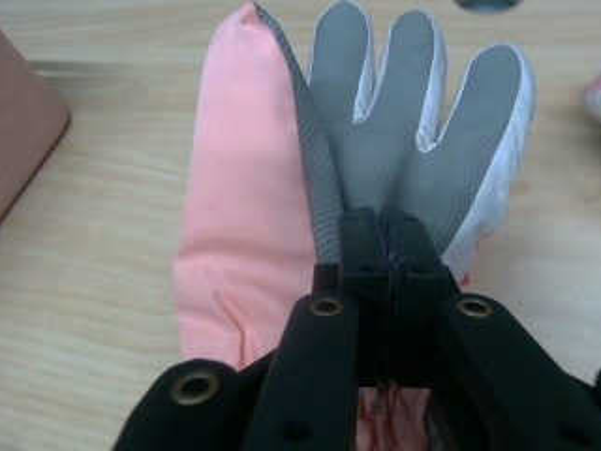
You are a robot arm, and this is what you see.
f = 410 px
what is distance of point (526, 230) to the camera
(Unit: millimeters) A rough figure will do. 182mm
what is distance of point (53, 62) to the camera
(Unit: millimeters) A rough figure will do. 355mm
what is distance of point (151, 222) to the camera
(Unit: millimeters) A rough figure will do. 240mm
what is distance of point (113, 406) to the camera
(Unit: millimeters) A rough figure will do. 190mm
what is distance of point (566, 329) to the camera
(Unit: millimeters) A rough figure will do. 157mm
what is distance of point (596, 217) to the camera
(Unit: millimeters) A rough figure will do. 177mm
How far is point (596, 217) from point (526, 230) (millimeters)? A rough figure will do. 32mm
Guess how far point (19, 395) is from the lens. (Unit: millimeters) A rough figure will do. 204mm
